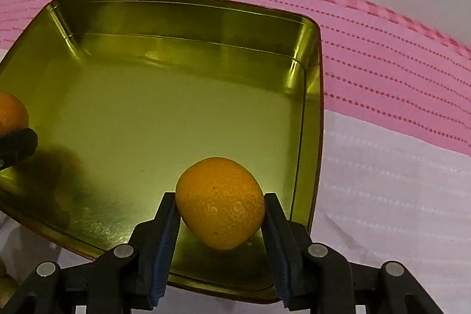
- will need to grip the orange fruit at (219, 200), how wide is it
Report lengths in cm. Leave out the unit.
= 3.3
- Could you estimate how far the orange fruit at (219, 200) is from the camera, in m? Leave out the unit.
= 0.096
